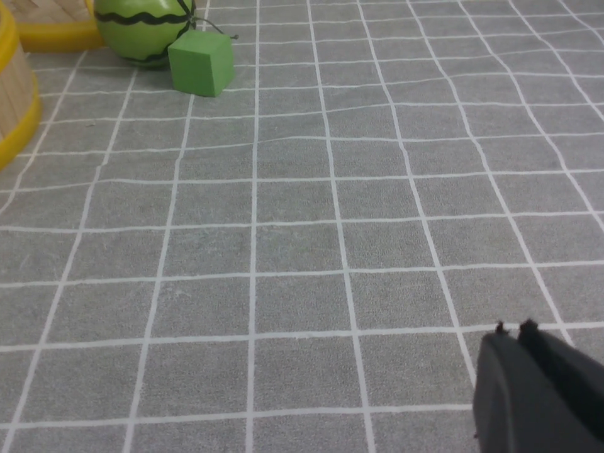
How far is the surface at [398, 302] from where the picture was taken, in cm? 27.9 cm
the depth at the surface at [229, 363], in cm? 25.3 cm
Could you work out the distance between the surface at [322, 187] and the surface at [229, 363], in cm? 13.4 cm
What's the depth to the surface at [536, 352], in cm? 10.0 cm
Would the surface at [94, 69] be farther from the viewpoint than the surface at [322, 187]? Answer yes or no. Yes
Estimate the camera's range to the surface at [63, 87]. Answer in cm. 43.7 cm
